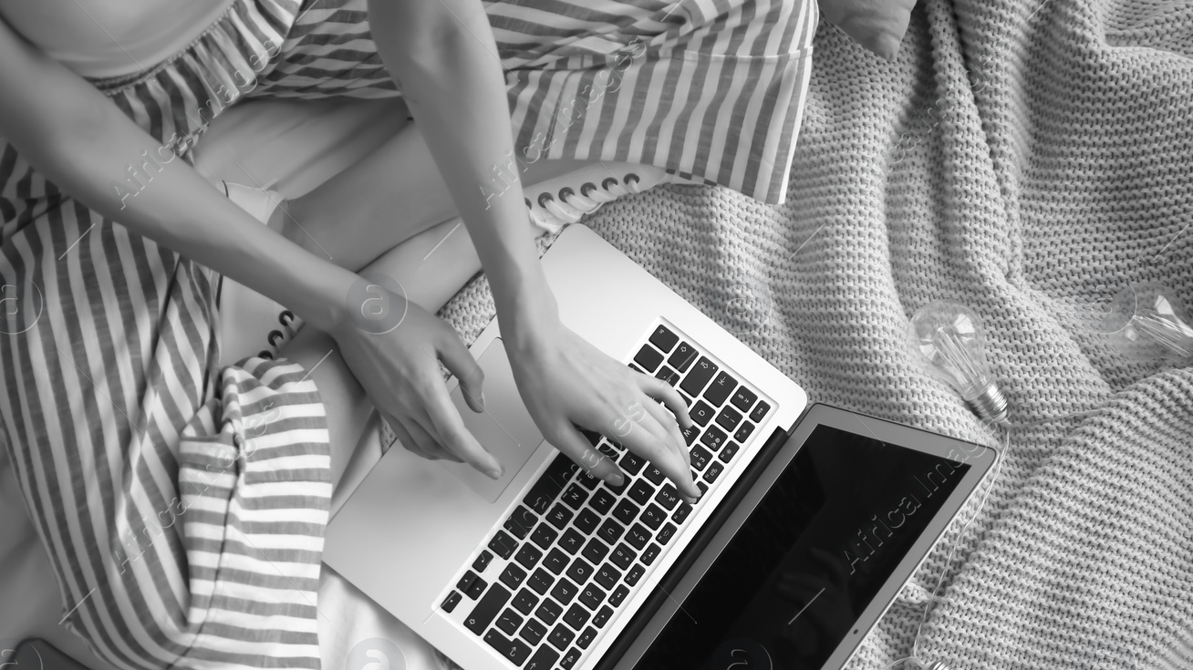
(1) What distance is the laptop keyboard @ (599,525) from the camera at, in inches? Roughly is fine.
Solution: It's about 42 in away.
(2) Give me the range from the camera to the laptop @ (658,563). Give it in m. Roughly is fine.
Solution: The laptop @ (658,563) sits about 1.08 m away.
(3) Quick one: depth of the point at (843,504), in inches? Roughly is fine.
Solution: Maybe 41 in.
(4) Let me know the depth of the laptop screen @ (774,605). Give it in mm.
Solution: Estimated at 1030 mm.
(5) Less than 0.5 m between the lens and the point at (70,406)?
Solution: no
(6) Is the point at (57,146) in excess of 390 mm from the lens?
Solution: yes
